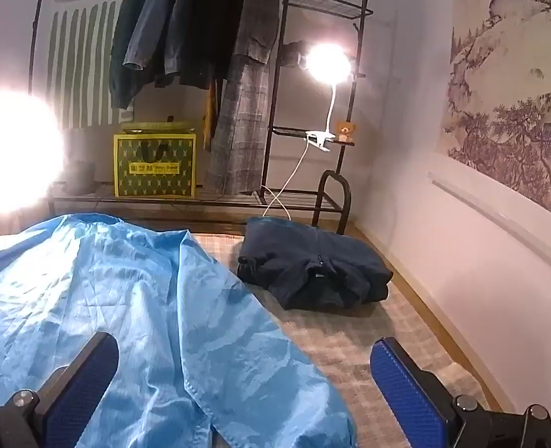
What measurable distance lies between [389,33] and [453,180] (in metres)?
1.01

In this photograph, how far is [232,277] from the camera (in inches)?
22.75

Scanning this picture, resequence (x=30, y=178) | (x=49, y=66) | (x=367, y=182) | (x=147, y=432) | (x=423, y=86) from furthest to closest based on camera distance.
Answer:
(x=367, y=182) → (x=423, y=86) → (x=49, y=66) → (x=30, y=178) → (x=147, y=432)

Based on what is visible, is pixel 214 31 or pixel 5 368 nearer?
pixel 5 368

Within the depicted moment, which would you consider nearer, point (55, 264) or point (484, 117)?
point (55, 264)

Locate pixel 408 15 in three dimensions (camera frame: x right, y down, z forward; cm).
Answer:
(77.4, -116.0, 128.6)

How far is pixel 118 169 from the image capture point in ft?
3.47

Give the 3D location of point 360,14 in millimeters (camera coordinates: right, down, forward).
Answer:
(403, -932, 1084)

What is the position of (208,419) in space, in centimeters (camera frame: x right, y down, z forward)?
(-7.6, 23.7, 30.8)

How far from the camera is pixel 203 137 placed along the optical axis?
1.14 m

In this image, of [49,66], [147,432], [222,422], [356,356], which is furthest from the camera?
[49,66]

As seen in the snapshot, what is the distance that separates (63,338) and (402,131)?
1.64m

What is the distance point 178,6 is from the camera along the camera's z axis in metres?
0.76

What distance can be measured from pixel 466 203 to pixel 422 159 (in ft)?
1.19

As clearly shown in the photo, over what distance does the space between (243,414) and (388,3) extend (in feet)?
6.63

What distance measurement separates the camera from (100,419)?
0.27 metres

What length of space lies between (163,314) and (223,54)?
83.5 cm

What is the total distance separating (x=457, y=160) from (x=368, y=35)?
931 mm

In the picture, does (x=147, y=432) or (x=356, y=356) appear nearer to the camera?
(x=147, y=432)

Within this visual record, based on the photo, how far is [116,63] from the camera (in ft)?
2.60

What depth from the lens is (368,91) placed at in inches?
63.22

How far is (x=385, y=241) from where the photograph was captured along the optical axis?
1.60 m

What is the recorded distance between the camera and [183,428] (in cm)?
28.5
